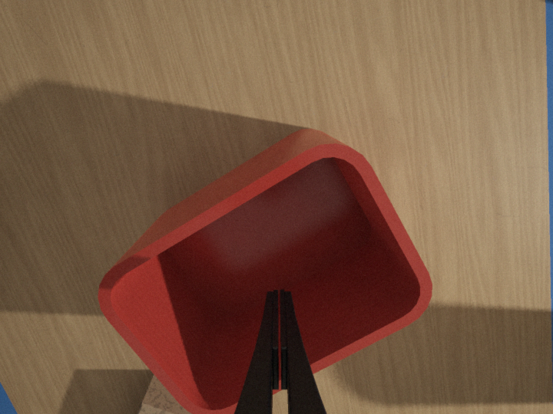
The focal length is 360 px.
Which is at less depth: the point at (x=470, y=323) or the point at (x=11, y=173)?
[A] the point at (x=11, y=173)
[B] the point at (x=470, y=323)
A

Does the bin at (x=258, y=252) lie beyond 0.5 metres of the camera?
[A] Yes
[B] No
B

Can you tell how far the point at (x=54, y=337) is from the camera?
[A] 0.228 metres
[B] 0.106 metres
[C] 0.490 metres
A

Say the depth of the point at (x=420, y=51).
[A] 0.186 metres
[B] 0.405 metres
A

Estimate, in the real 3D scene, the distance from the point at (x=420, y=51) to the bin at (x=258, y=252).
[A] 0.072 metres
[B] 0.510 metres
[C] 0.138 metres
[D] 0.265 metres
C

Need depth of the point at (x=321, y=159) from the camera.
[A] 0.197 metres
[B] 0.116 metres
A

